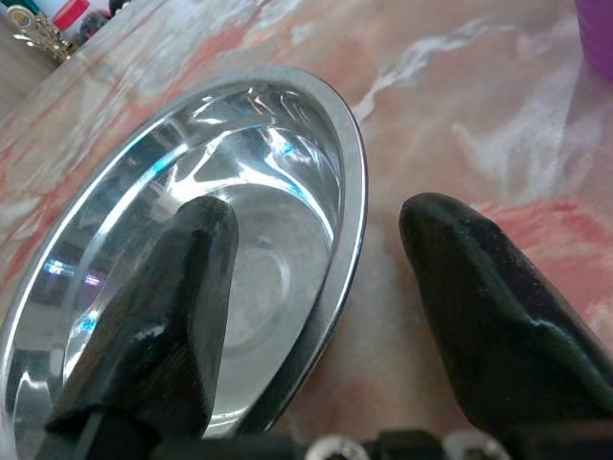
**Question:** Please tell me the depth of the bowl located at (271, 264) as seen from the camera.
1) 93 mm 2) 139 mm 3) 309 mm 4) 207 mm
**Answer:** 2)

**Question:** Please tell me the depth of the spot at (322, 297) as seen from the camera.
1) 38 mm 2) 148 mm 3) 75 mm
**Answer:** 3)

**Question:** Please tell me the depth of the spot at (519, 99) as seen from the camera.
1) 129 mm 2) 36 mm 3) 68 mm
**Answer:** 1)

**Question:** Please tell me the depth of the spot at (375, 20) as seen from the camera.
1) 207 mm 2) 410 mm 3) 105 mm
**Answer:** 1)

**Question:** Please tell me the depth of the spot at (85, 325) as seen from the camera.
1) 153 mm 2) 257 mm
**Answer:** 1)

